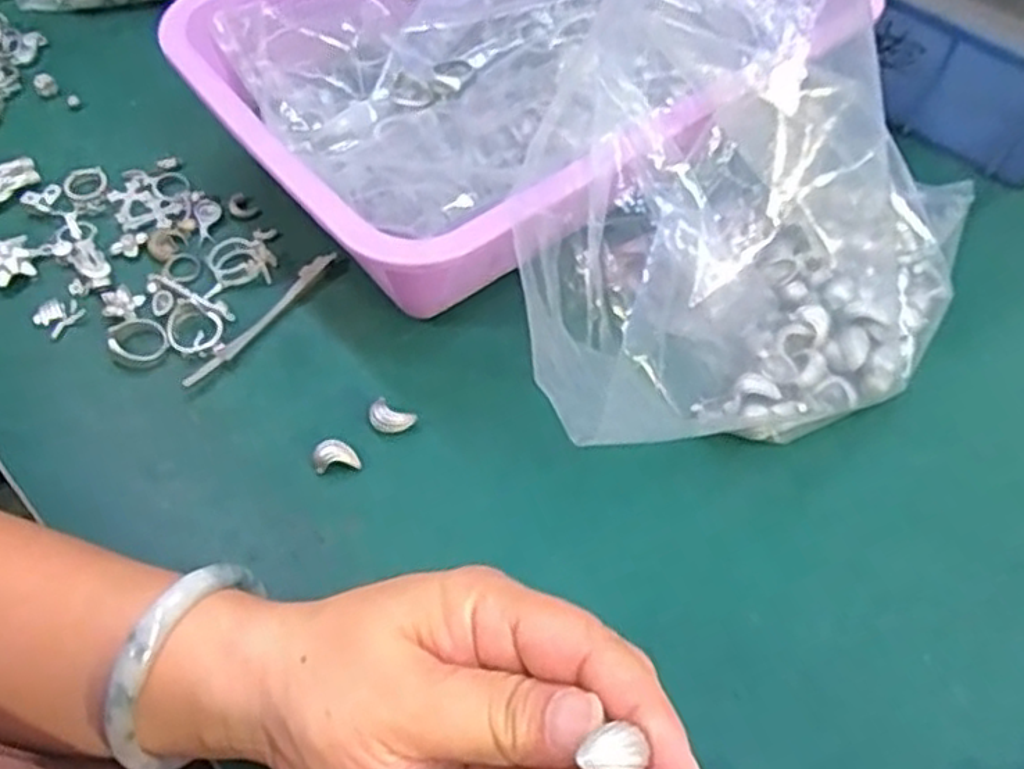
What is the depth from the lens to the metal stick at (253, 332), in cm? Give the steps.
Edge pixels: (188, 389), (337, 253)
True span across the view: about 9.7 cm
Span in pixels = sqrt((337 - 188)^2 + (389 - 253)^2) = 202 px
Focal length: about 880 px
Distance from the camera = focal length * true span / span in pixels = 880 * 9.7 / 202 = 42.3 cm
